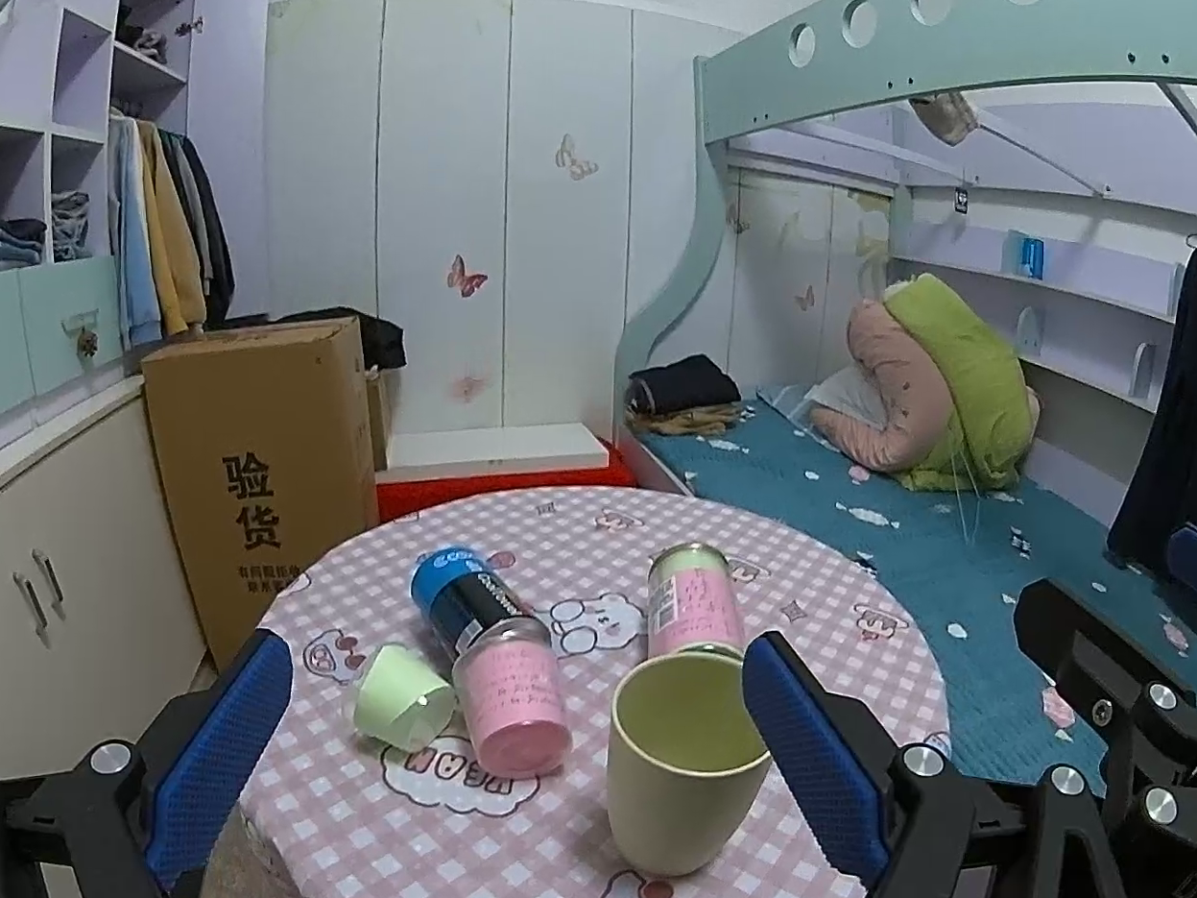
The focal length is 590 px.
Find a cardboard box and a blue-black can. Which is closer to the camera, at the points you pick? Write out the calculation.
Cardboard box: at (257, 420), depth ~ 108.2 cm
Blue-black can: at (466, 601), depth ~ 38.5 cm
Comparison: 38.5 < 108.2
Answer: blue-black can
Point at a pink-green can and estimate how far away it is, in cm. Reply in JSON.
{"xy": [695, 615], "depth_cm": 35.6}
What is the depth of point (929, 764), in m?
0.06
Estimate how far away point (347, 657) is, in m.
0.42
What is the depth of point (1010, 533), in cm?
106.6
